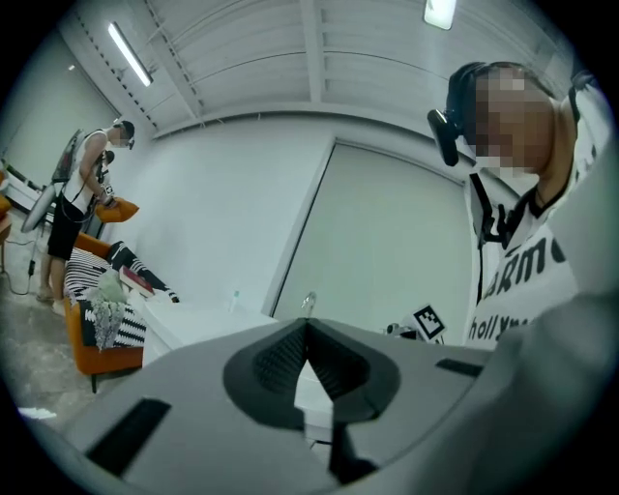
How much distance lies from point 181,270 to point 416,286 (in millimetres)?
1732

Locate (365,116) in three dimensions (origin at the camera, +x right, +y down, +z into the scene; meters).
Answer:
(0.564, -1.297, 1.101)

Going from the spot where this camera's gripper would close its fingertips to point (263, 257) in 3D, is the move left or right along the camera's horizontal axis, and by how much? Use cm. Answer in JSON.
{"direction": "left", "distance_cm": 27.6}

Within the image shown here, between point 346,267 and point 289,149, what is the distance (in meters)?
1.12

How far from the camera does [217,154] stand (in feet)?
4.18

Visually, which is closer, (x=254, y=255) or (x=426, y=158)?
(x=254, y=255)

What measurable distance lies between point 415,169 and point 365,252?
3.655 feet

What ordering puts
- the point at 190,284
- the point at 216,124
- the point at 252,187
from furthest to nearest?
1. the point at 216,124
2. the point at 252,187
3. the point at 190,284

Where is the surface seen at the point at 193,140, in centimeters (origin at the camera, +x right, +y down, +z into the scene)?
(-165.2, -155.1, 150.8)

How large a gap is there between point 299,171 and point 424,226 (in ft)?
3.65

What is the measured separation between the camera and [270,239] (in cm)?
89.3

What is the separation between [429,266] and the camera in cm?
92.5

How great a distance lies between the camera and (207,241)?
93.6cm

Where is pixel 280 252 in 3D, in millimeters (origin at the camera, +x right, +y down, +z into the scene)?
(-167, 33, 859)

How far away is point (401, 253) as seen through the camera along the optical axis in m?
0.97

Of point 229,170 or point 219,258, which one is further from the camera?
point 229,170

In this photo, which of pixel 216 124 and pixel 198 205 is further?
pixel 216 124

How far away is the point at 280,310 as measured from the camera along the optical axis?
0.93 m

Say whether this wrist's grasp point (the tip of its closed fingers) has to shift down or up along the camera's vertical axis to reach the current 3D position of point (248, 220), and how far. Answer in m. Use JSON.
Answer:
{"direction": "up", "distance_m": 0.235}

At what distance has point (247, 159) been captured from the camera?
1.17 metres

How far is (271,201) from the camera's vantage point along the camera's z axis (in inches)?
38.78

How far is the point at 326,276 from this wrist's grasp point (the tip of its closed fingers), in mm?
884

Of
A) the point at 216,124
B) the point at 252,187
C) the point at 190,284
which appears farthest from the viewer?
the point at 216,124

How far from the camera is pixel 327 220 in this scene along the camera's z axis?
109.7cm

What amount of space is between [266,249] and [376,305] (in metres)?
0.81

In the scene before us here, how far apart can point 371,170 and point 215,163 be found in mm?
1547

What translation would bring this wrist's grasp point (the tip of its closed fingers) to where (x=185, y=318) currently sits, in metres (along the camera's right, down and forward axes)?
(-0.461, 0.211, 0.303)
